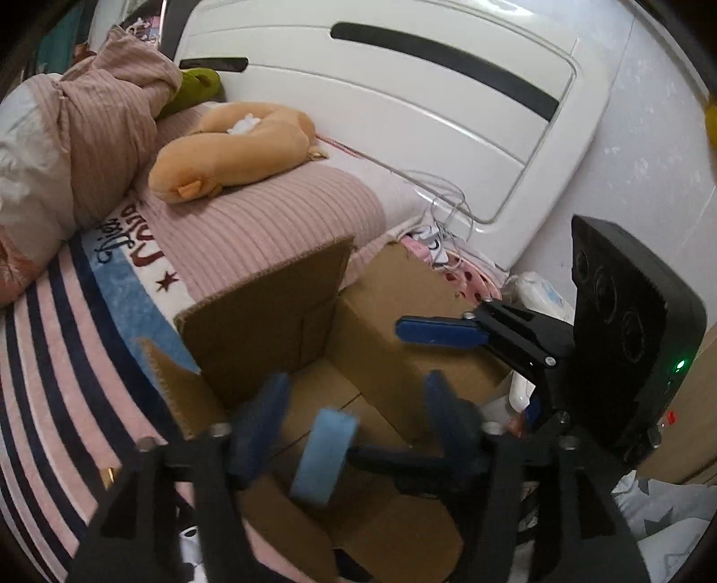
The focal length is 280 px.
Quick one: depth of the blue block near x=324, y=454? A rough figure will do.
18 centimetres

Quick one: depth of the surface at x=305, y=421? A rough figure will do.
27 centimetres

How far is the surface at x=263, y=356 from me, looking through this camera? A rough figure will do.
22 centimetres

In three-dimensional space, how far apart are the blue block near x=324, y=454 and the surface at x=263, y=356? A rough figure will do.
9 centimetres

From the camera, how far is the surface at x=545, y=122? A rough figure will do.
34 centimetres

hey which is further back, the surface at x=269, y=119 or the surface at x=147, y=300
the surface at x=269, y=119

What is the depth value of the surface at x=150, y=137? A rough figure will do.
33 centimetres

Give me the range from the camera to the surface at x=502, y=267. A rough figure will do.
53 centimetres

